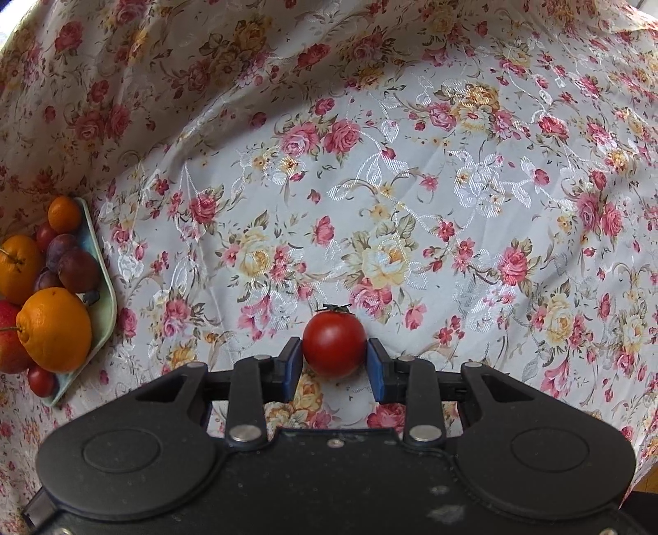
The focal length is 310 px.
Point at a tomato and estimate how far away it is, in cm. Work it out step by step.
Pixel: (334, 337)
Edge pixels: (315, 315), (354, 371)
Size in pixels = √((354 − 315)² + (371 − 315)²) = 68 px
Actual size ≈ 3.1 cm
Distance = focal length × actual size / size in pixels = 310 × 3.1 / 68 = 14.1 cm
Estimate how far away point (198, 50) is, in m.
0.149
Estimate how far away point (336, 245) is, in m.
0.177
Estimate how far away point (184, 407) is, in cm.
6.1
